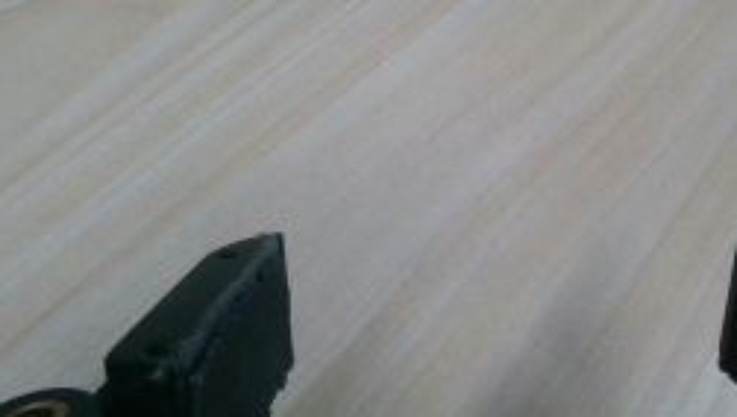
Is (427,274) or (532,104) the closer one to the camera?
(427,274)

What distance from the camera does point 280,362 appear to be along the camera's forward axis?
95mm

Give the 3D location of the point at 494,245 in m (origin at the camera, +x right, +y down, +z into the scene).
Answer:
(0.029, 0.008, 0.144)

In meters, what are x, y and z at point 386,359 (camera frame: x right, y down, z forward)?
(0.004, 0.031, 0.129)

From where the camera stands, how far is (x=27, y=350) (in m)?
0.126

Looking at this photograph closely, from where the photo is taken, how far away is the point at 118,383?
0.068 meters

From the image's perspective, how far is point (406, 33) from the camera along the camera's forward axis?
17.6 centimetres

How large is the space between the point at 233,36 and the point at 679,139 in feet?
0.395

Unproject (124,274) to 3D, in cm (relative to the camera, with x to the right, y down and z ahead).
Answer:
(-4.8, 1.3, 13.5)

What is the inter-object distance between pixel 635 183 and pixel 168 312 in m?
0.122

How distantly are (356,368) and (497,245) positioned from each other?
4.3cm

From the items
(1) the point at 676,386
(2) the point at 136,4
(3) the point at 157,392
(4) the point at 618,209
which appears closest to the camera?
(3) the point at 157,392

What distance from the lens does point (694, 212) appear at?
152mm

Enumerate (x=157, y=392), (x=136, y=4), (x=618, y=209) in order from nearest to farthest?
(x=157, y=392) → (x=618, y=209) → (x=136, y=4)

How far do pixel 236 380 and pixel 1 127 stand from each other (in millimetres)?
103

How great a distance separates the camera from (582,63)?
0.176m

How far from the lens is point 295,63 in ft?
0.548

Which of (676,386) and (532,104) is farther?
(532,104)

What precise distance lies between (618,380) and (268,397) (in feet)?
0.255

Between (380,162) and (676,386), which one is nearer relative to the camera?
(676,386)

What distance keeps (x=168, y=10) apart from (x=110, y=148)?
0.044 meters

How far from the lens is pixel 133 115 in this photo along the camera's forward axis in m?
0.155

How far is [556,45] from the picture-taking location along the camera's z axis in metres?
0.178
